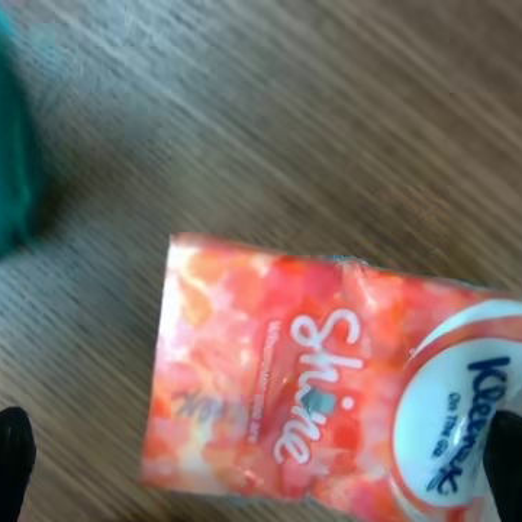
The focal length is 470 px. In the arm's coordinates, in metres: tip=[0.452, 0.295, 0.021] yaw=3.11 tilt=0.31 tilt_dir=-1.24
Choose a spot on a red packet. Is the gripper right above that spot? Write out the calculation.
Red packet: pixel (340, 364)
Going straight down, the gripper lands at: (258, 432)
Gap right in the picture ≈ 0.016 m
Gap up in the picture ≈ 0.015 m
Picture right, in the arm's axes = (cos(yaw), sin(yaw)) = (cos(3.11), sin(3.11)) = (-1.000, 0.032)
Picture up, in the arm's axes = (-sin(yaw), cos(yaw)) = (-0.032, -1.000)
Move = gap right * picture right + gap up * picture up = 0.016 * (-1.000, 0.032) + 0.015 * (-0.032, -1.000) = (-0.016, -0.014) m
Goal = tip + move = (0.452, 0.295) + (-0.016, -0.014) = (0.436, 0.281) m
Distance to move = sqrt((-0.016)^2 + (-0.014)^2) = 0.021 m
Lined up (within 0.02 m)? 0.021 >= 0.02, so no
